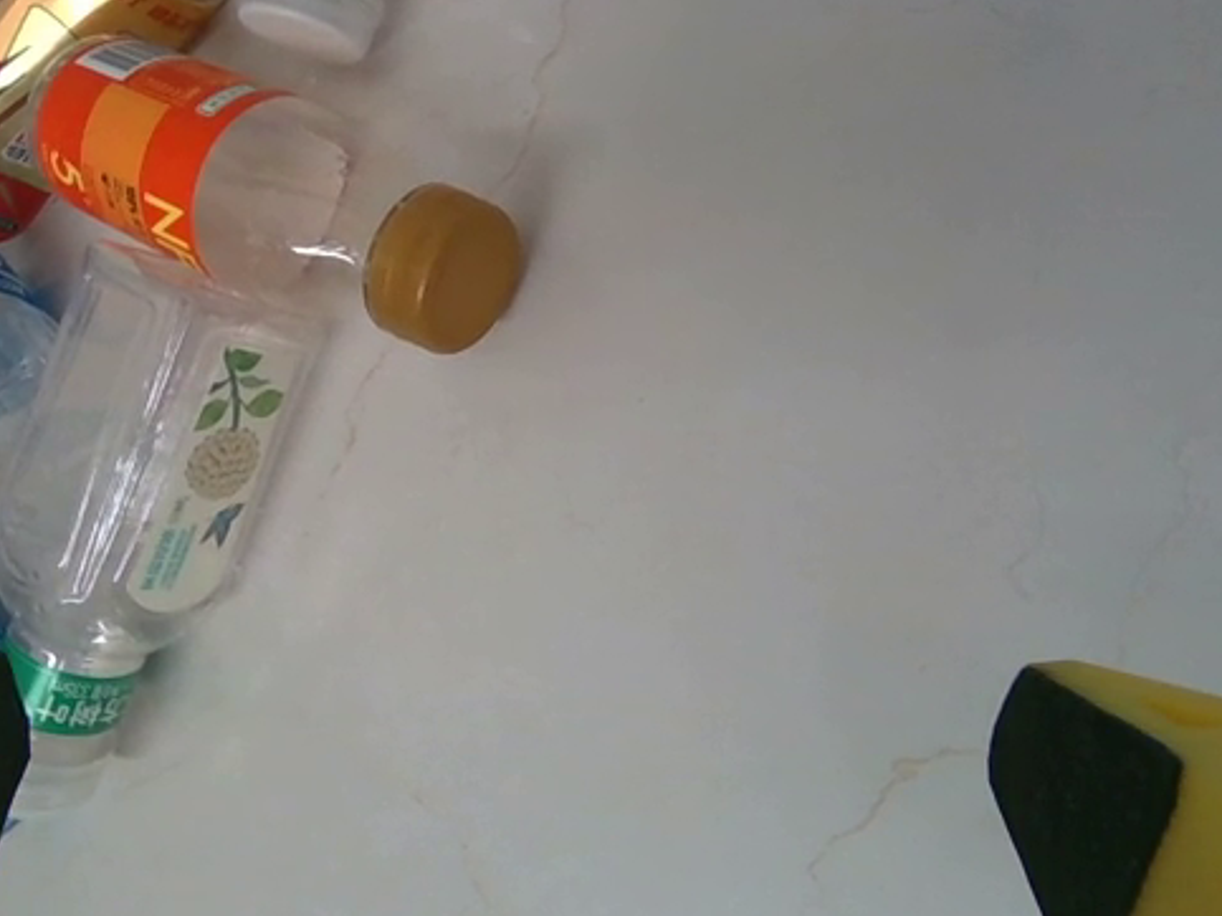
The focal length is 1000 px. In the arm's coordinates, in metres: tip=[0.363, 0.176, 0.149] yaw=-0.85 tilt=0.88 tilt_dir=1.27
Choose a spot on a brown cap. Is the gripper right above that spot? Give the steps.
Brown cap: at (444, 269)
Where the gripper would land: (851, 652)
Offset right in the image ≈ -0.076 m
Offset up in the image ≈ 0.086 m
Image right, in the arm's axes = (cos(yaw), sin(yaw)) = (cos(-0.85), sin(-0.85)) = (0.660, -0.751)
Image up, in the arm's axes = (-sin(yaw), cos(yaw)) = (0.751, 0.660)
Move = offset right × image right + offset up × image up = -0.076 × (0.660, -0.751) + 0.086 × (0.751, 0.660) = (0.014, 0.114) m
Target = tip + move = (0.363, 0.176) + (0.014, 0.114) = (0.377, 0.290) m
Length of the move = √(0.014² + 0.114²) = 0.115 m
Lined up (within 0.02 m)? 0.115 ≥ 0.02, so no
